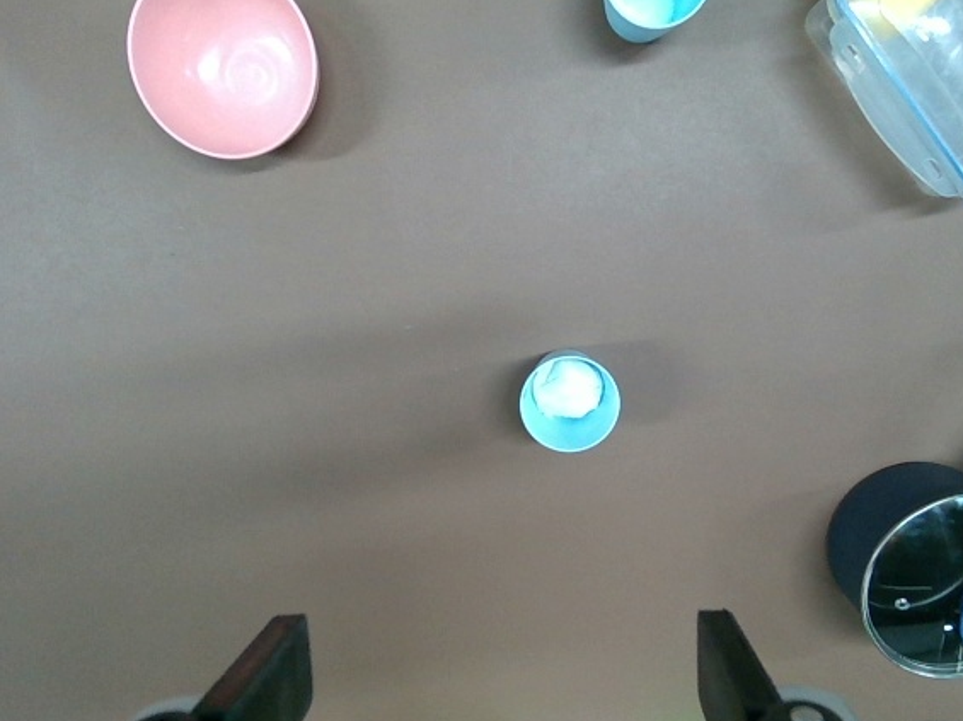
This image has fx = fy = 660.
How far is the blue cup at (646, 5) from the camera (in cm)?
46.1
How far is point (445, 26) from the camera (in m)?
0.517
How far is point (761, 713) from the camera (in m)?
0.112
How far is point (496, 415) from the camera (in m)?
0.593
